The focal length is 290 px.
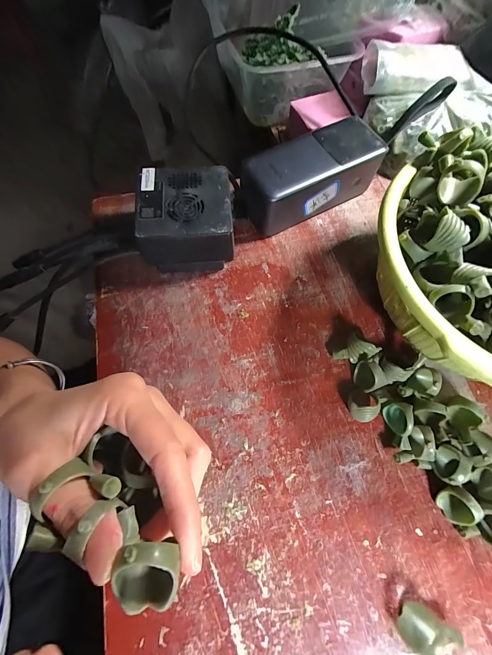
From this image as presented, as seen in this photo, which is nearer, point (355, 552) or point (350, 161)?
point (355, 552)

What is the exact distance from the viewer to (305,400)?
0.23 metres

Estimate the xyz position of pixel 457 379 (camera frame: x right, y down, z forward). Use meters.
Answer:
(0.170, 0.042, 0.235)

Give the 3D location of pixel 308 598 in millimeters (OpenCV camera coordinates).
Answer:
(39, 170, 183)

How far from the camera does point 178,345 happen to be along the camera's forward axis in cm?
24.1

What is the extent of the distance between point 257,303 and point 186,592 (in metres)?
0.21

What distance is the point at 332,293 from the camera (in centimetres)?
26.5

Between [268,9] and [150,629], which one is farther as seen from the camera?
[268,9]

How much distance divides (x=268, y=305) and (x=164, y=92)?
895 millimetres

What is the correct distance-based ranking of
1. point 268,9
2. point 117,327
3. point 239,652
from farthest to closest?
point 268,9
point 117,327
point 239,652

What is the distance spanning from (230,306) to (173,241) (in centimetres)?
7.1

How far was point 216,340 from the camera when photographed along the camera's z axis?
24.4 centimetres

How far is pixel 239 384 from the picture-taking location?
232 mm

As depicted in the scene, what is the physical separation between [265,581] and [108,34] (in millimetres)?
1193

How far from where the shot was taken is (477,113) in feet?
0.92

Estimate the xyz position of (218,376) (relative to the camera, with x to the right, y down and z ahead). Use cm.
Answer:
(-2.2, 3.9, 23.3)

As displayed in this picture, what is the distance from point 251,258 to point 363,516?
222mm

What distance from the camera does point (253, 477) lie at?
0.680 ft

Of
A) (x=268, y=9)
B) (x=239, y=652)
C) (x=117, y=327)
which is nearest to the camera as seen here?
(x=239, y=652)

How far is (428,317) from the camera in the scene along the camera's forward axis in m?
0.17

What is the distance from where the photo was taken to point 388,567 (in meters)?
0.19

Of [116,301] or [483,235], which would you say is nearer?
[483,235]
